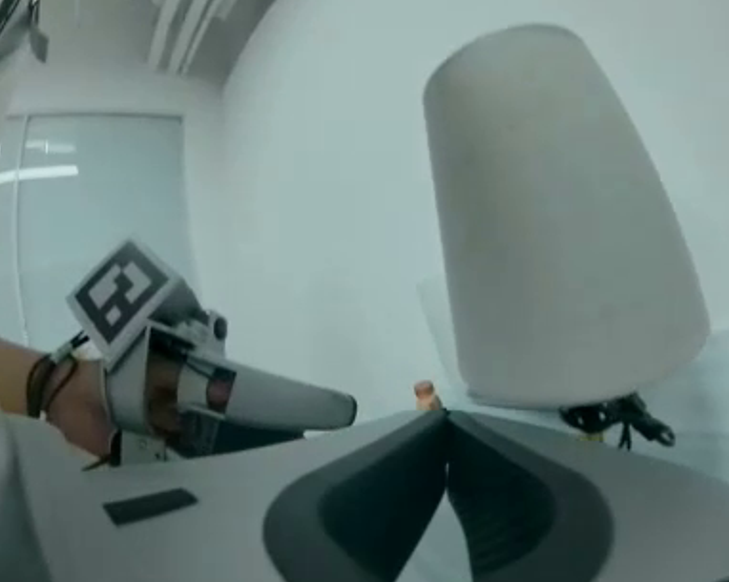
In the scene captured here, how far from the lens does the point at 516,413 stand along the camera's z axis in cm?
40.2

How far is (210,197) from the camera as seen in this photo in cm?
193.6

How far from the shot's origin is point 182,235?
1915 millimetres

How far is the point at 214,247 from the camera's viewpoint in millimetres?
1897

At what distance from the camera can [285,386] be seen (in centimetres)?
16.7

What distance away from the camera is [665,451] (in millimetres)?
189

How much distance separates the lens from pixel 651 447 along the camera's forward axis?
0.675 feet

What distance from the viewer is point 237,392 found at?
0.155 metres

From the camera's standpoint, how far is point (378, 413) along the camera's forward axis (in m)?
0.792
